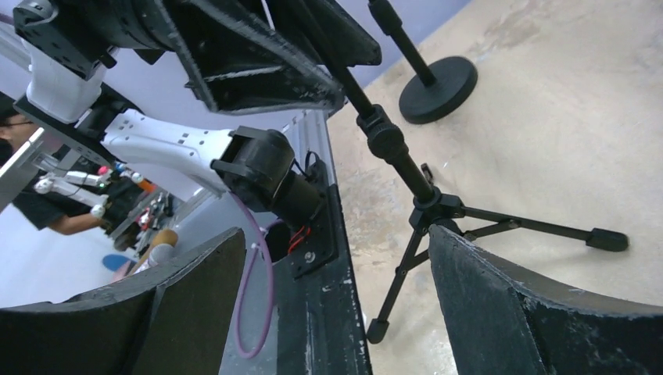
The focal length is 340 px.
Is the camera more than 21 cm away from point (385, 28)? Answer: yes
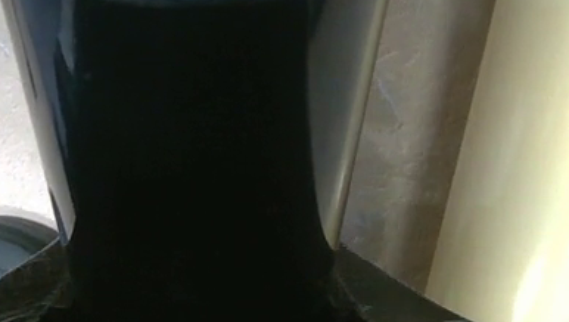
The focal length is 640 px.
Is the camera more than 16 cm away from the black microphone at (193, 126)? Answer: no
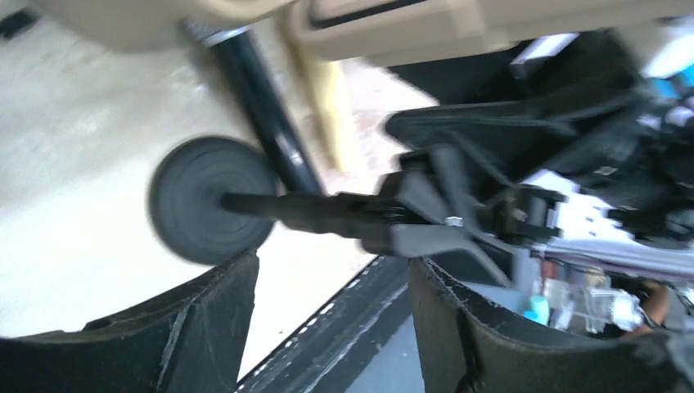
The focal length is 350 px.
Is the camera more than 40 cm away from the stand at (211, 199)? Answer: no
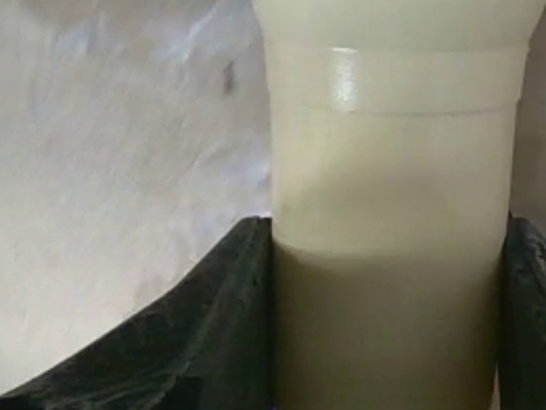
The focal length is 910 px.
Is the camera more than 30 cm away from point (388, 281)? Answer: no
